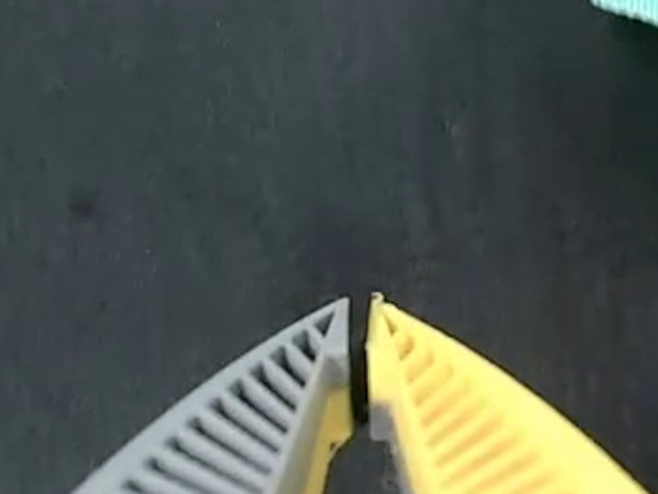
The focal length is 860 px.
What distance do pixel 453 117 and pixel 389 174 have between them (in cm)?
2.0

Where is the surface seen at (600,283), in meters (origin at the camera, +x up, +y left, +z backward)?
(-0.008, -0.061, -0.189)

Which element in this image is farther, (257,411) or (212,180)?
(212,180)

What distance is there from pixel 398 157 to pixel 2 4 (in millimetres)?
105

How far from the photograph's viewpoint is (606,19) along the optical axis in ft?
0.595

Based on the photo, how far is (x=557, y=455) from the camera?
0.097 m

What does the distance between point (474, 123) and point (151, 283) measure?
88 millimetres

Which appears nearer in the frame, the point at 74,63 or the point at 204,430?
the point at 204,430

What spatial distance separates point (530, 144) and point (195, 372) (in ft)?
0.321

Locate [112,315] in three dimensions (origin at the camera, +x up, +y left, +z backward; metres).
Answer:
(-0.017, 0.053, -0.219)

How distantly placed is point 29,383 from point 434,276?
107 mm

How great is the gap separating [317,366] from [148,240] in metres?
0.107

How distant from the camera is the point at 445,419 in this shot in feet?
0.355

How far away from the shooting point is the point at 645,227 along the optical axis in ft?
0.607

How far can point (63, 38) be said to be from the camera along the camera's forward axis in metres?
0.213

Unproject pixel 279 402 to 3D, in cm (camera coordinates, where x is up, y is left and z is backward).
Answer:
(-2.0, 0.6, -11.2)

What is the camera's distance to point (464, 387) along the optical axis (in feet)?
0.372

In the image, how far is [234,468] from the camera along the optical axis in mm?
98

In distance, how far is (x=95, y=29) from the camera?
0.211 m

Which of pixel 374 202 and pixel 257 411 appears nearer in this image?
pixel 257 411

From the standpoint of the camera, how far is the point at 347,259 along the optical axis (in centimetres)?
20.3
